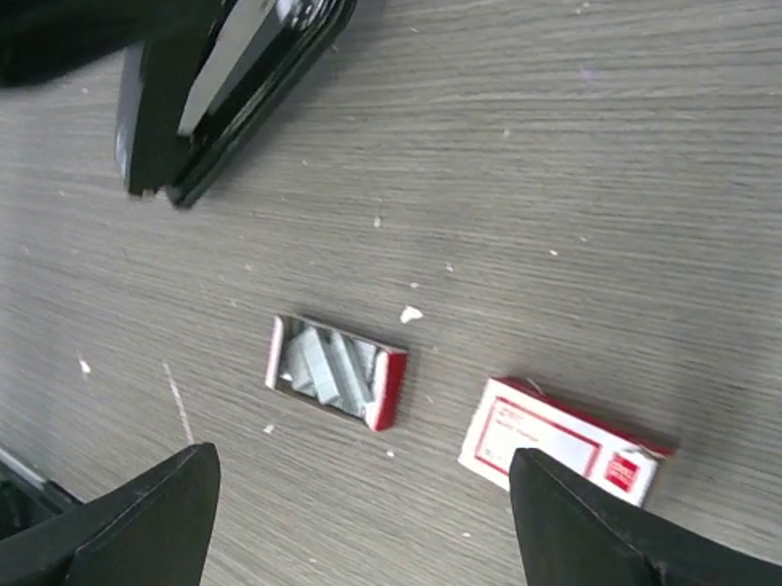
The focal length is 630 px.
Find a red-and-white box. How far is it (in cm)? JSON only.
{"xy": [514, 418], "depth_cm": 23.3}
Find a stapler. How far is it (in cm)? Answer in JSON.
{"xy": [214, 56], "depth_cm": 26.6}
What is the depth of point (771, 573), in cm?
7.4
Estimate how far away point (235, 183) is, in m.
0.34
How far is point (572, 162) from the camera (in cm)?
22.8
